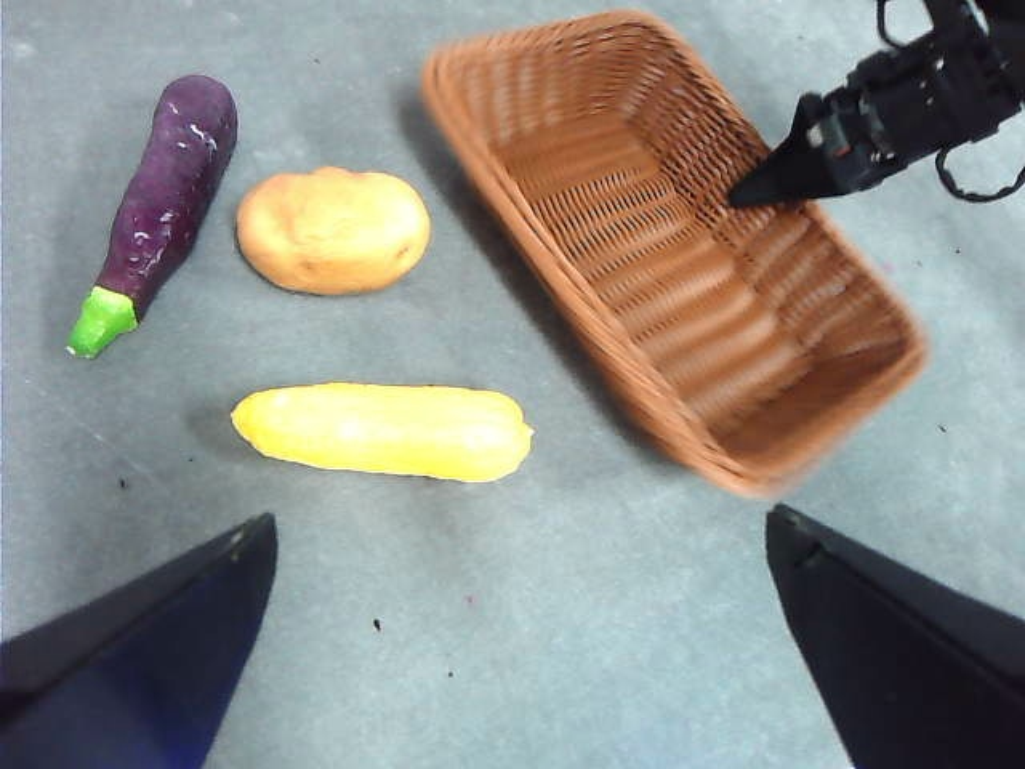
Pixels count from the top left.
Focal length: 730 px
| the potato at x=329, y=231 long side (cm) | 9.2 |
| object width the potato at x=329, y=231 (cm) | 6.1 |
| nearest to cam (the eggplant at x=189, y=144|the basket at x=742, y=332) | eggplant |
